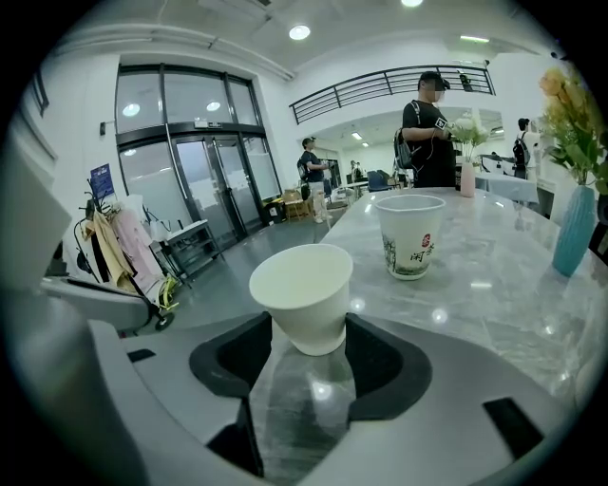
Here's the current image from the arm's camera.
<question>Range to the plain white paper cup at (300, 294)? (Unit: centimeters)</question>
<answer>7 cm</answer>
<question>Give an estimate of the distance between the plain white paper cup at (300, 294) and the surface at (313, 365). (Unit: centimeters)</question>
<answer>8 cm</answer>
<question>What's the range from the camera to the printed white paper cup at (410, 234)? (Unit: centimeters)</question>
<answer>12 cm</answer>
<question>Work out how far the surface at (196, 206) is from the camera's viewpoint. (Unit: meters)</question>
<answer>2.24 m</answer>
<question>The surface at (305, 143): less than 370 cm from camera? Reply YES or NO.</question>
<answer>YES</answer>
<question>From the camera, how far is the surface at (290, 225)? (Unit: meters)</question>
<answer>3.29 m</answer>
